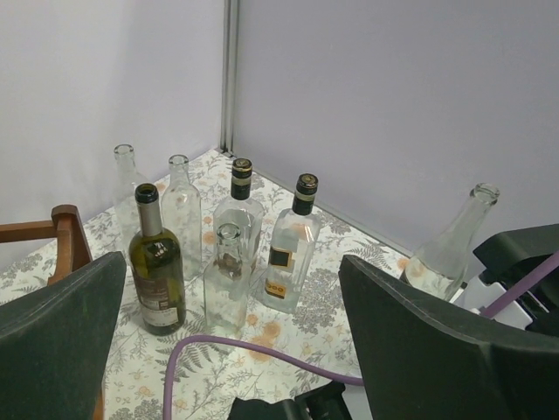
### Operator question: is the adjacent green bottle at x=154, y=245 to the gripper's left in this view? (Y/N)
Y.

